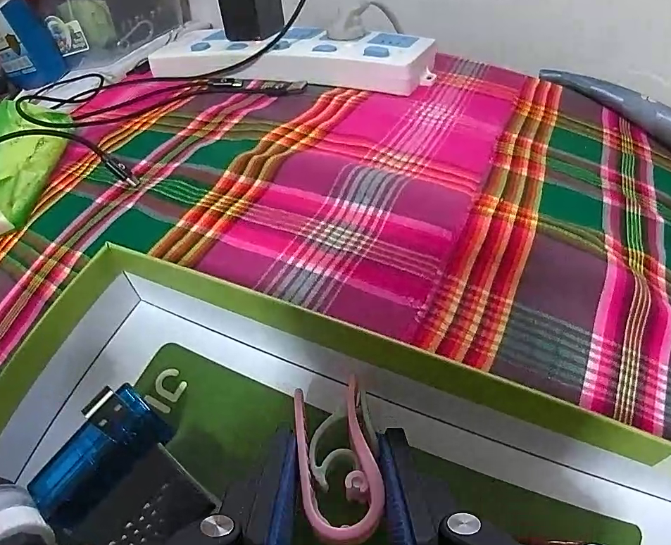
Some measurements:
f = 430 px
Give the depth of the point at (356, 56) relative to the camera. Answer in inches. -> 11.1 in
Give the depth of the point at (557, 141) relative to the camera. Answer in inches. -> 9.7 in
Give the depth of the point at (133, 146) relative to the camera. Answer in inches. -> 10.7 in
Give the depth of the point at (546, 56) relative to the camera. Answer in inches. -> 15.6 in
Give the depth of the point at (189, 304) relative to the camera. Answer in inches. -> 5.9 in
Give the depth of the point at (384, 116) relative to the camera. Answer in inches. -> 10.4 in
